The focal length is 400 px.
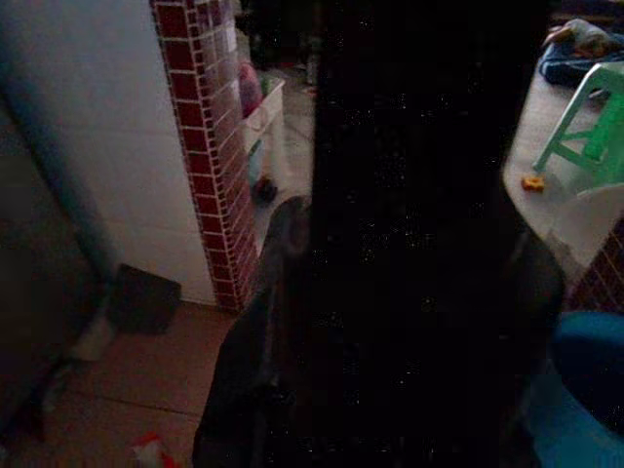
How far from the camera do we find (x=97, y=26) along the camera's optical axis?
0.630 m

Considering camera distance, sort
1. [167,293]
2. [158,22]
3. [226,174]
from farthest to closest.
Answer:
[167,293] → [226,174] → [158,22]

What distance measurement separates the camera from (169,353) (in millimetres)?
914

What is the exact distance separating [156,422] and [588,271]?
3.384ft

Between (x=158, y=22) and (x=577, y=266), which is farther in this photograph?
(x=577, y=266)

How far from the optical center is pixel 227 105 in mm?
767

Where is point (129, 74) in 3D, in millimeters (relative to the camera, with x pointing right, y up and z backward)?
(-311, 268, -670)

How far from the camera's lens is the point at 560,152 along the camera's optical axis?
143.2 centimetres

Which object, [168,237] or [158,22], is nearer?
[158,22]

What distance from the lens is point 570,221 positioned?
1.126 m

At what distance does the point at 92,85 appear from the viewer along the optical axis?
70.1cm

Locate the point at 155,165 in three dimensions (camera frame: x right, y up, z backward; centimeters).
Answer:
(-31.0, 13.3, -78.1)

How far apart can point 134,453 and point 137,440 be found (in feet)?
0.083

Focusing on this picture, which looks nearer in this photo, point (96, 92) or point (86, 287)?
point (96, 92)

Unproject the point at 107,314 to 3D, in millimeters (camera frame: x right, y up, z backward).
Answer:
(-481, -192, -929)

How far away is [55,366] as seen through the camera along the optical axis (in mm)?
859

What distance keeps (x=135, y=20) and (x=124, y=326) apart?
2.194 ft

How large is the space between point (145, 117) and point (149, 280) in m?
0.435

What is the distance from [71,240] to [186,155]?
32.2cm

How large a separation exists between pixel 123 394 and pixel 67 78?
0.635m

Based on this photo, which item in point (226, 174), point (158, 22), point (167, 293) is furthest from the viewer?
point (167, 293)

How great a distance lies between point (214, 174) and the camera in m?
0.757

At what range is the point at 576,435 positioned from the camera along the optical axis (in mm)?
603
